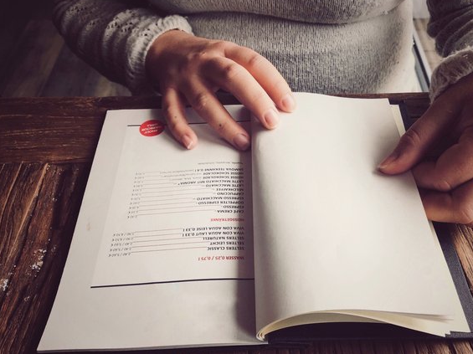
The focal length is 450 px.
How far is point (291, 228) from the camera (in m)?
0.353
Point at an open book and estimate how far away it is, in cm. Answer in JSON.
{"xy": [252, 238], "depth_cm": 37.8}
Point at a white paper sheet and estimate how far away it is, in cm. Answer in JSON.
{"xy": [143, 300], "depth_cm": 34.7}
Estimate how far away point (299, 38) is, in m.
0.565
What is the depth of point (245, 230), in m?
0.383
